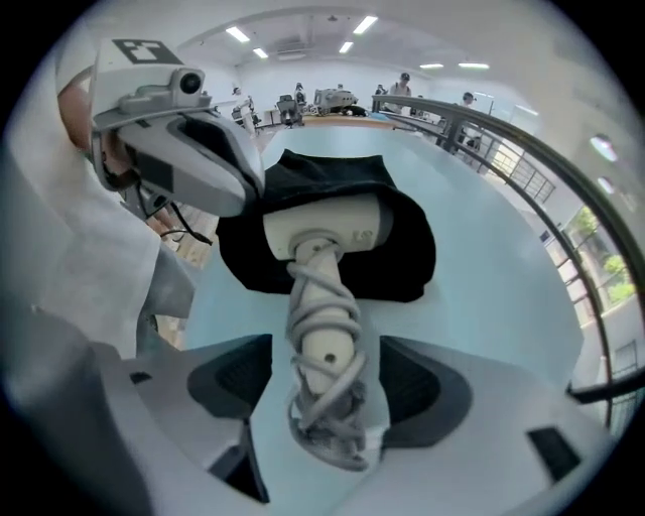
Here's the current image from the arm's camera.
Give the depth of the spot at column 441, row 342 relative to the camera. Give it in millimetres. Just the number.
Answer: 122
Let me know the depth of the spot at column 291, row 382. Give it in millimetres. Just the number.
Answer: 108
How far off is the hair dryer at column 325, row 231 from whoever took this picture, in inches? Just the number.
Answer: 4.8
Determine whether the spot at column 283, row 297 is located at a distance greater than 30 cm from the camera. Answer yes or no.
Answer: no
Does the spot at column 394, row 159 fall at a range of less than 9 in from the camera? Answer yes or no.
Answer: no
